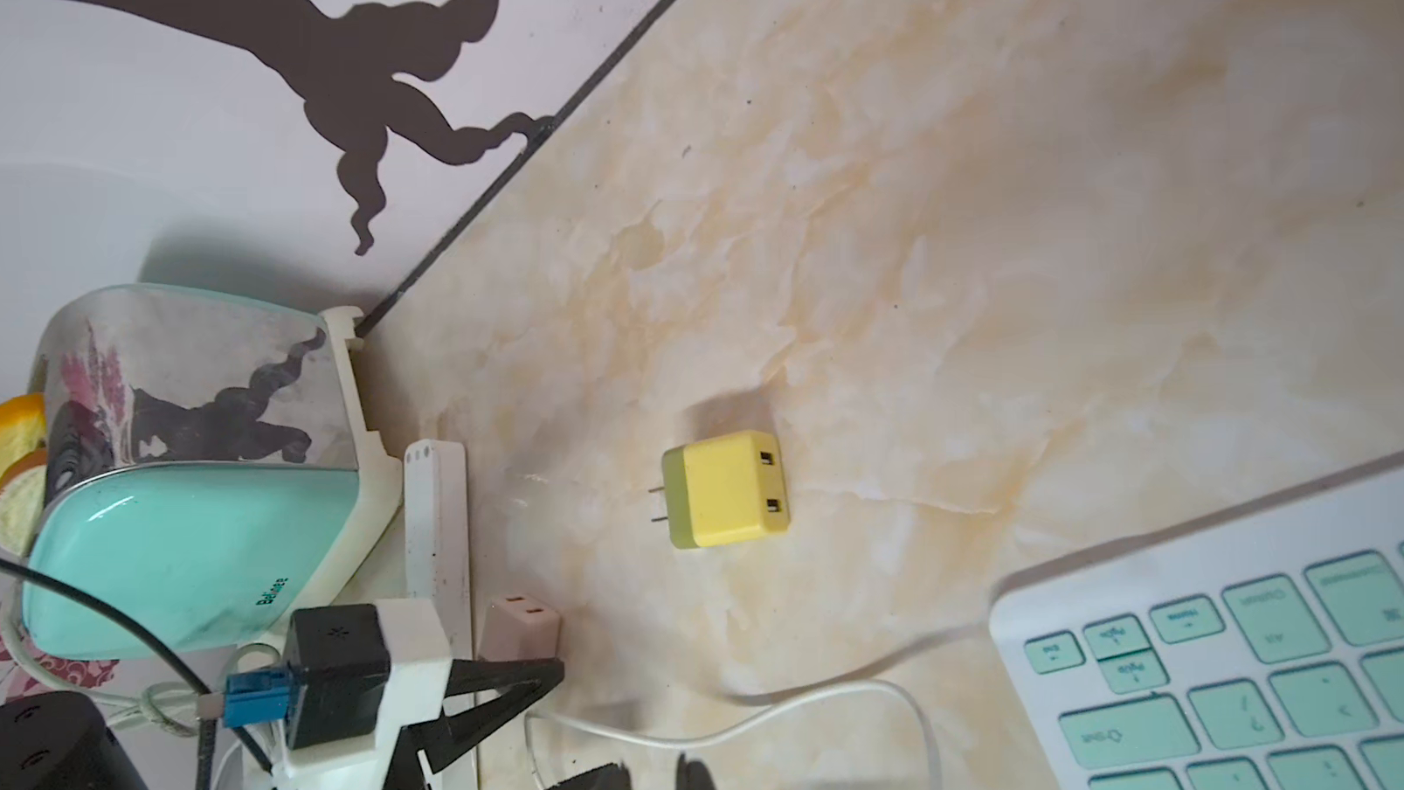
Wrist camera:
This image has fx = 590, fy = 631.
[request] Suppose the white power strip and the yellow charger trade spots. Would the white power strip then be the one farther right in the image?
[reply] yes
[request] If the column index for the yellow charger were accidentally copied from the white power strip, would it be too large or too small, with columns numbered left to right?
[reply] too small
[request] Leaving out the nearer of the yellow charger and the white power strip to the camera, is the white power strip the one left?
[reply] yes
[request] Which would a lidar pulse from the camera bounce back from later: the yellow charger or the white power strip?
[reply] the white power strip
